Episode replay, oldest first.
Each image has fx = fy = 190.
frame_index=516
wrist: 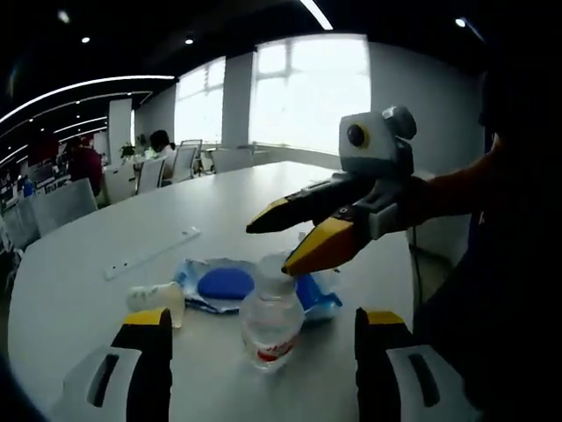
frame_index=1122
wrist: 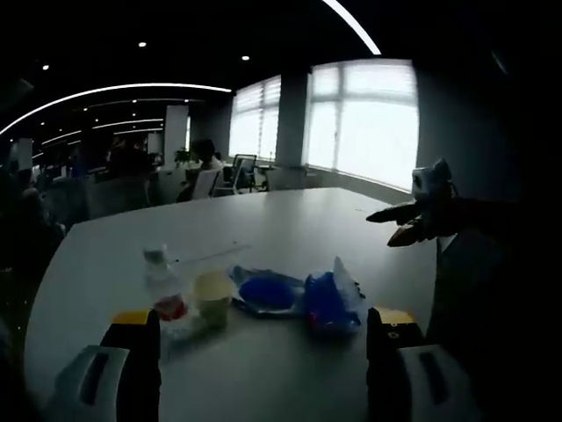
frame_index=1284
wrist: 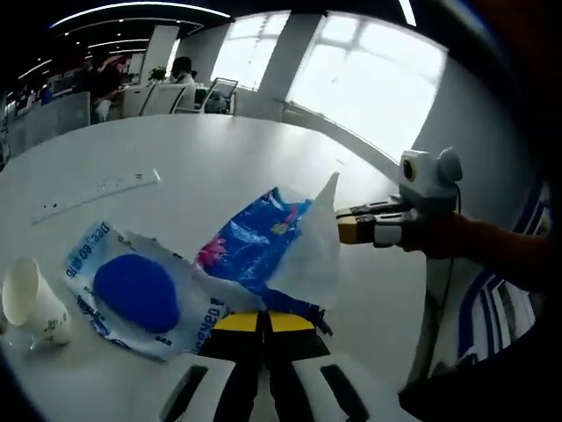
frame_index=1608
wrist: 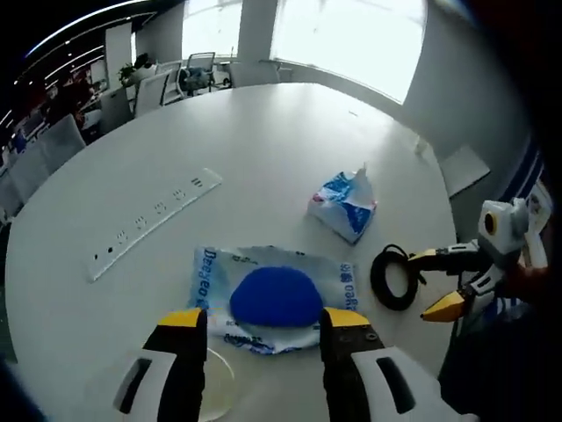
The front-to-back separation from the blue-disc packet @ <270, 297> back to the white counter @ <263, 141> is 21 cm.
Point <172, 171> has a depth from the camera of 33 cm.
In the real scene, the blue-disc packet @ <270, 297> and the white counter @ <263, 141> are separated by 35 cm, point to point.
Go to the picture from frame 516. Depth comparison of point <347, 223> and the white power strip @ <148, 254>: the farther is the white power strip @ <148, 254>.
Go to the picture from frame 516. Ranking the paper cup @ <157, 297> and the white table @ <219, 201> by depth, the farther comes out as the white table.
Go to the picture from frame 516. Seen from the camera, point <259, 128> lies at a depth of 260 cm.
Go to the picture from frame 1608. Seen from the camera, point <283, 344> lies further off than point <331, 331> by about 10 cm.
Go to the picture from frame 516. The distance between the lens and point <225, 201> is 70 cm.
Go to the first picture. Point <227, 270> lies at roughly 35 cm from the camera.
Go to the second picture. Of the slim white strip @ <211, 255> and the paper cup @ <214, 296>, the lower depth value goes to the paper cup.
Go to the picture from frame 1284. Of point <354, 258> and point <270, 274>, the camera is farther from point <354, 258>.
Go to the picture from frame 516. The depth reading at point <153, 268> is 35 cm.
